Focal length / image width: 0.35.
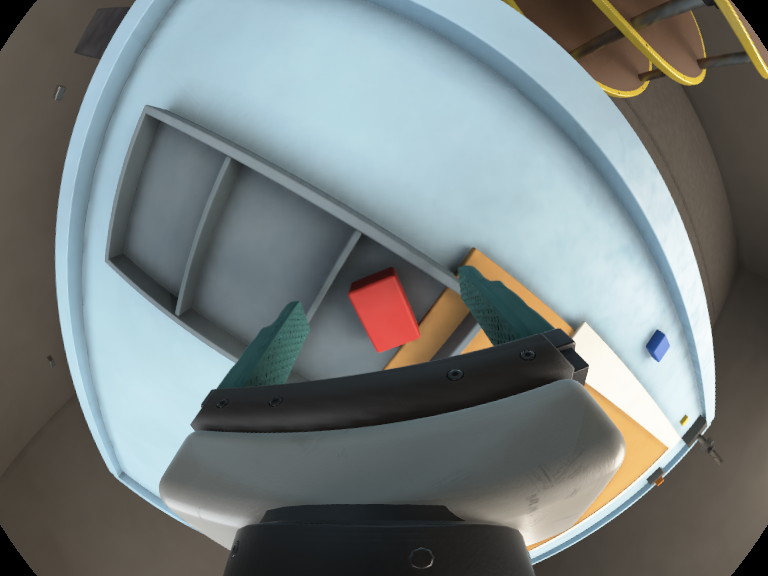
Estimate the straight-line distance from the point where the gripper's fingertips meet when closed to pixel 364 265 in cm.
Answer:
5.2

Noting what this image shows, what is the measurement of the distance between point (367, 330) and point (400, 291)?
42mm

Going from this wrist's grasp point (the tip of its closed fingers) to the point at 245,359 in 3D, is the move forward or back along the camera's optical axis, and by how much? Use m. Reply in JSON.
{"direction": "back", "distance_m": 0.068}

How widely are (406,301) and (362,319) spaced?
0.123 ft

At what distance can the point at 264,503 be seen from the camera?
0.037m

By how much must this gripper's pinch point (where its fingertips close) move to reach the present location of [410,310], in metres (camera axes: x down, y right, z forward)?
(0.010, 0.024, 0.032)

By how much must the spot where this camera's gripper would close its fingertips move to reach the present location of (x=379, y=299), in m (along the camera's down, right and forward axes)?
(0.001, -0.001, 0.023)

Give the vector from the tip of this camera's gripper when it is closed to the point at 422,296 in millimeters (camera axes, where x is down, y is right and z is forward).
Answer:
(-1, 36, 52)

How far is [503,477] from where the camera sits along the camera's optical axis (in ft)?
0.116

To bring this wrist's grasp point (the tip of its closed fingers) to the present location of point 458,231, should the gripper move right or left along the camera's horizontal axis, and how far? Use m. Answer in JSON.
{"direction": "right", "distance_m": 0.067}

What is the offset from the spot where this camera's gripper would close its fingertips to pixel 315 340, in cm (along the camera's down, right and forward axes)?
(4.2, -6.4, 6.7)

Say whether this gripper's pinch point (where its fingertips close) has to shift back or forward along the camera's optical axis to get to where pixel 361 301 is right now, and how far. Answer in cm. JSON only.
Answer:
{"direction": "forward", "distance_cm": 2.3}

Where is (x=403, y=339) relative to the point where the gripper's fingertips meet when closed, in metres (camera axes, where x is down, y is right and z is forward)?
(0.034, 0.018, 0.035)

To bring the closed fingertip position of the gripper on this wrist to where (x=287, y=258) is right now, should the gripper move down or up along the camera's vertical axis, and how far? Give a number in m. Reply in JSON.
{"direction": "up", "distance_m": 0.034}

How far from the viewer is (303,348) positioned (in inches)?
10.08

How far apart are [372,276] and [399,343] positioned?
0.196 ft

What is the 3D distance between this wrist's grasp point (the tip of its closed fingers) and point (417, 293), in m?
0.060

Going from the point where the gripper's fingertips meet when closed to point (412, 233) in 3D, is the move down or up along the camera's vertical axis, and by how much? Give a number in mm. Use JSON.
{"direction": "up", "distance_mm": 54}

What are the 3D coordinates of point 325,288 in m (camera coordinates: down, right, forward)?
(0.000, -0.045, 0.208)

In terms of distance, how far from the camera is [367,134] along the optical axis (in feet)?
0.648
